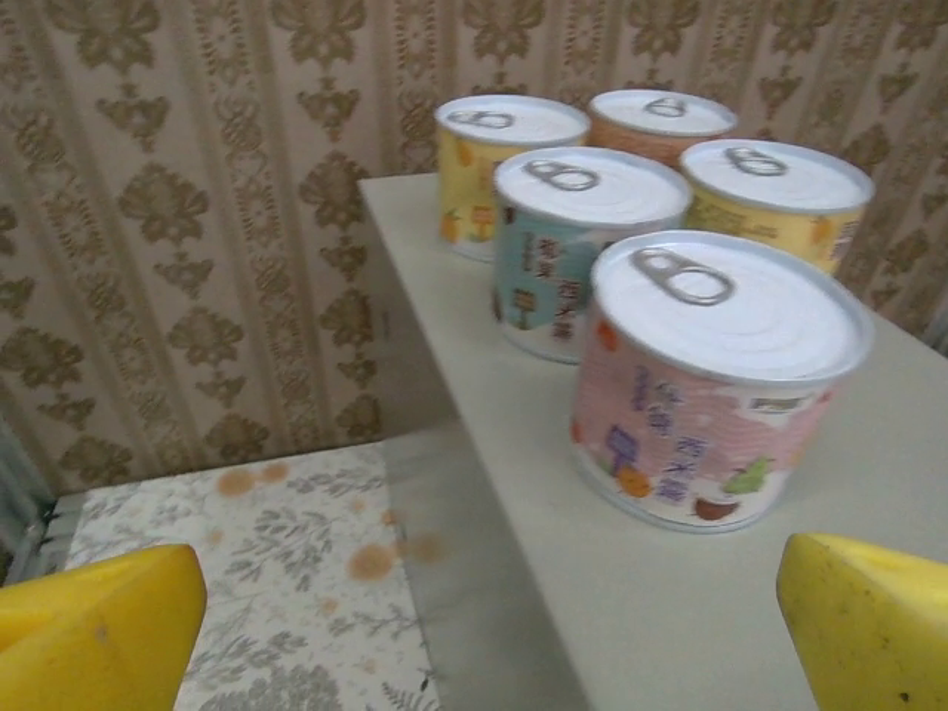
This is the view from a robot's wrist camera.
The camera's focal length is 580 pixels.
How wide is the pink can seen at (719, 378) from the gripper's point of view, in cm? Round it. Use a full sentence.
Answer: The width across the pink can seen at (719, 378) works out to 7 cm.
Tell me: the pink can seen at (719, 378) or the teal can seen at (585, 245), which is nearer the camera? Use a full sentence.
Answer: Weighing the pink can seen at (719, 378) against the teal can seen at (585, 245) for camera distance, the nearer is the pink can.
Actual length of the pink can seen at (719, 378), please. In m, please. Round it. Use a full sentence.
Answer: The estimate for the length of the pink can seen at (719, 378) is 0.09 m.
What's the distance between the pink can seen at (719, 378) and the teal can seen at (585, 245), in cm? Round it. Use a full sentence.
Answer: The real-world distance between the pink can seen at (719, 378) and the teal can seen at (585, 245) is approximately 8 cm.
